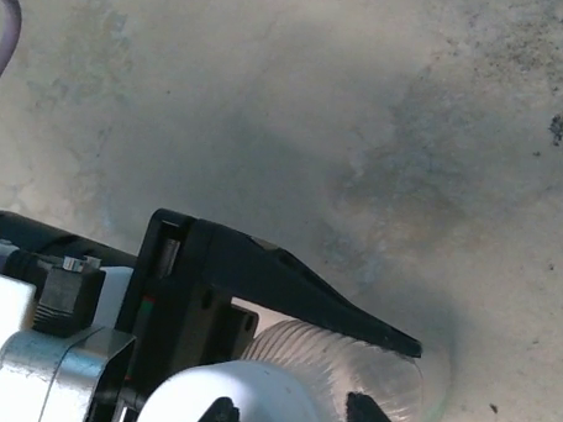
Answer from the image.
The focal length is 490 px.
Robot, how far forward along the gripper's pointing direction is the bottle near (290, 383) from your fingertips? approximately 1.9cm
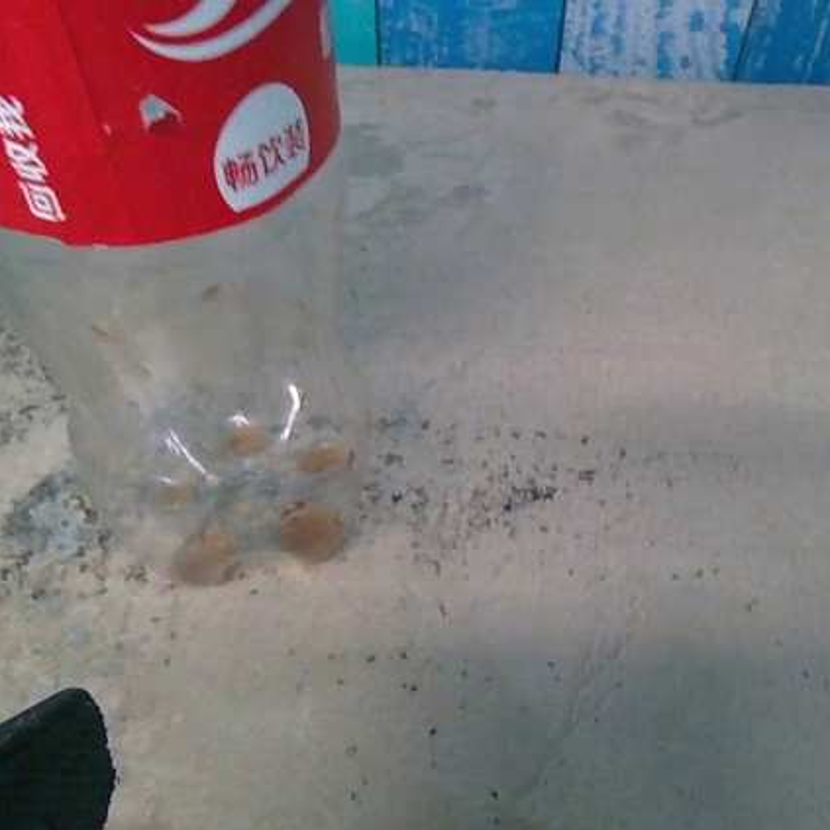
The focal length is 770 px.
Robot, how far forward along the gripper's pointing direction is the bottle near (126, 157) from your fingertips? approximately 4.0cm
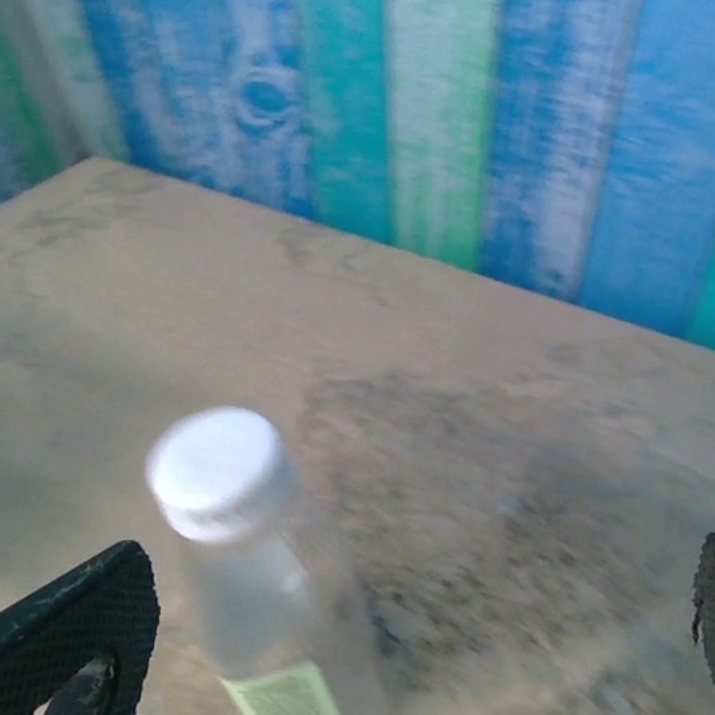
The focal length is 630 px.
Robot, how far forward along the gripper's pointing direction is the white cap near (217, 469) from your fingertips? approximately 7.6cm
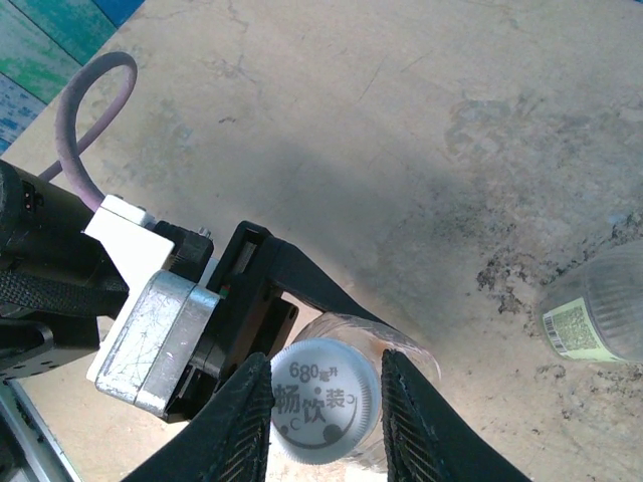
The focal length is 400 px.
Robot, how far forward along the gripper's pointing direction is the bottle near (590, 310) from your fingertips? approximately 10.2cm
